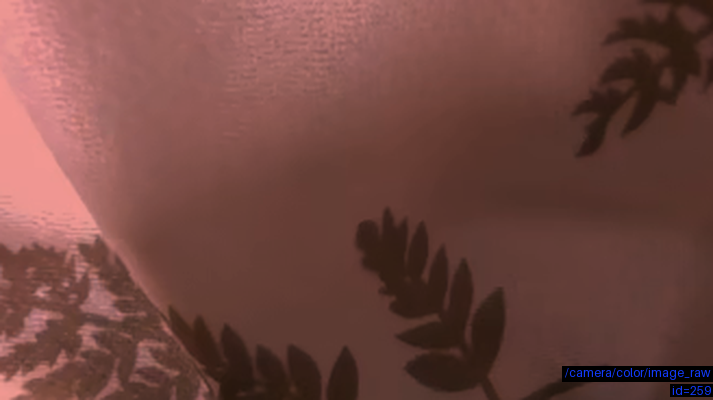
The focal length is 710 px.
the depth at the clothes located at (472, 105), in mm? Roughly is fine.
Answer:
The depth at the clothes located at (472, 105) is 76 millimeters.
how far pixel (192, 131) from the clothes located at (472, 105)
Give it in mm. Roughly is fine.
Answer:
Pixel (192, 131) and the clothes located at (472, 105) sit about 30 millimeters from each other.
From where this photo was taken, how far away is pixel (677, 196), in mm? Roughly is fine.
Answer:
Pixel (677, 196) sits 78 millimeters from the camera.
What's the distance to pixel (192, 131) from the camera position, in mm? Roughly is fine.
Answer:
The depth of pixel (192, 131) is 78 millimeters.
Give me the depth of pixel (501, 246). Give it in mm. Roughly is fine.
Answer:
Pixel (501, 246) is at a depth of 81 millimeters.
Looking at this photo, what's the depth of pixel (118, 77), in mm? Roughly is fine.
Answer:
Pixel (118, 77) lies at roughly 77 millimeters from the camera.
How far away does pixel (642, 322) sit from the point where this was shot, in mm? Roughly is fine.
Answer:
Relative to the camera, pixel (642, 322) sits at a depth of 83 millimeters.
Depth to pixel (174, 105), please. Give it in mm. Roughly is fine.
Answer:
The range from the camera to pixel (174, 105) is 78 millimeters.
